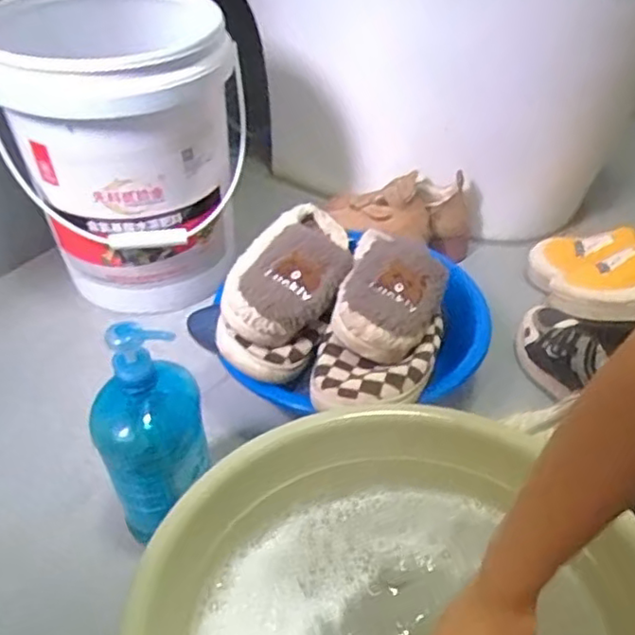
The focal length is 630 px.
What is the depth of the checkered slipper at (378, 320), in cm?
72.8
